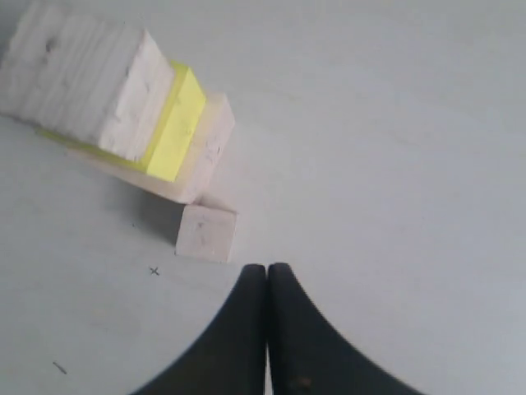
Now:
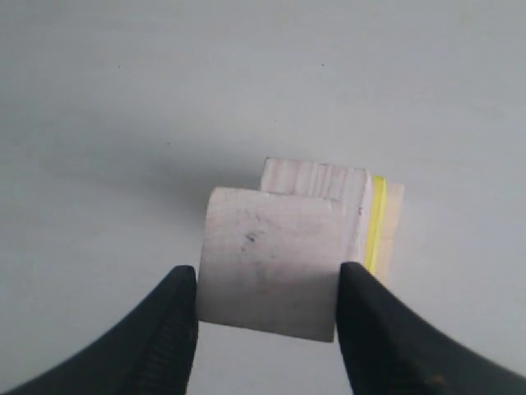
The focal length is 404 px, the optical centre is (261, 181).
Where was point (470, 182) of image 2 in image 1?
[298, 116]
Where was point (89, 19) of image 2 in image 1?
out of view
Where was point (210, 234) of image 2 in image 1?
moved
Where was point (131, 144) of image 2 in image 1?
out of view
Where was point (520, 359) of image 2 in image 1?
[302, 283]
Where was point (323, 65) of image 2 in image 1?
out of view
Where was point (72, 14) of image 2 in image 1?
out of view
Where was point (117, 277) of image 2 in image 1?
out of view
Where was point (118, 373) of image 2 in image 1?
on the gripper
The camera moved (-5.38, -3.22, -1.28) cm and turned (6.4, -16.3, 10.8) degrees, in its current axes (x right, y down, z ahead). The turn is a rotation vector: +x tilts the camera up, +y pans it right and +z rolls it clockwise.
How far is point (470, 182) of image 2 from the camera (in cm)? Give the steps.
Match in image 1: (298, 116)
Lens distortion: small
Corrected for the turn = (298, 116) rotated by (-6.4, 16.3, -10.8) degrees = (409, 142)
Shift in x = 409 − 470 = -61 px
Pixels from centre = 409 − 261 = 148 px
Depth = (focal length × move right − pixels from centre × move ahead) / shift = (404 × (-5.38) − 148 × (-1.28)) / (-61) = (-2173.52 − (-189.44)) / (-61) = -1984.08 / (-61) = 32.5 cm
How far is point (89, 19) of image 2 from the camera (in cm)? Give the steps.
Match in image 1: out of view, so can't triangulate
Depth ≈ 50.6 cm
